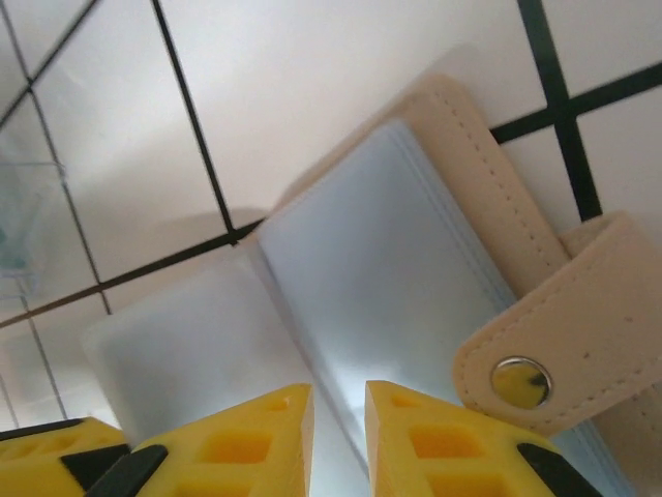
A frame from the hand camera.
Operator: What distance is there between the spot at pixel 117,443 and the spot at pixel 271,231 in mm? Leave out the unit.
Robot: 81
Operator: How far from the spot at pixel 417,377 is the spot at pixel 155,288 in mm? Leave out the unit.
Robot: 117
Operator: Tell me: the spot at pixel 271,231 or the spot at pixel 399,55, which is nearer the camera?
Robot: spot at pixel 399,55
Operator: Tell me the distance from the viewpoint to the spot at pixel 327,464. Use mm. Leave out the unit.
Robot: 123
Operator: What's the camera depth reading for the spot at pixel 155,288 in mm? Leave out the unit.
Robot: 168
